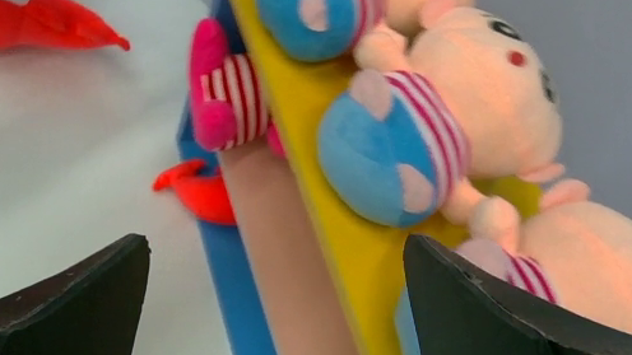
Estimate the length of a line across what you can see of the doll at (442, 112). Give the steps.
Actual span ≈ 14.9 cm
Edges: (324, 171), (541, 63)
Apparent span = sqrt((541 - 324)^2 + (171 - 63)^2) = 242 px
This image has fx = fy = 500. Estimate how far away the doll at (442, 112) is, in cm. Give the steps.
Depth = focal length * actual span / apparent span = 500 * 14.9 / 242 = 30.8 cm
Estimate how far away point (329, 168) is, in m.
0.300
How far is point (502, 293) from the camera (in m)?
0.099
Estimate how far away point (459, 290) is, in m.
0.105
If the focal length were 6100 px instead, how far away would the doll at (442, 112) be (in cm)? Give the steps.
Depth = focal length * actual span / apparent span = 6100 * 14.9 / 242 = 375.6 cm
